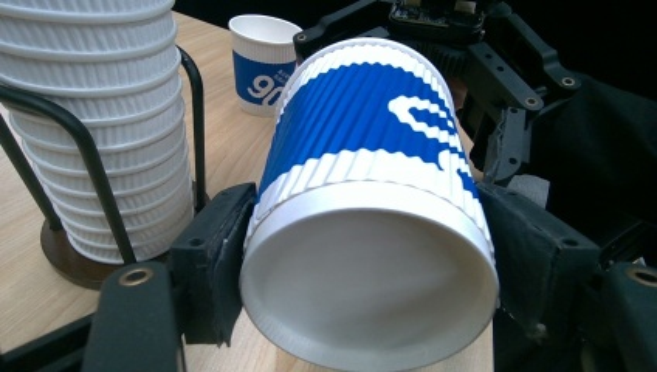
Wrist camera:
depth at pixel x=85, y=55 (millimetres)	131
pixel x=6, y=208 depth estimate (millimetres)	239
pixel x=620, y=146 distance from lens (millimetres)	280
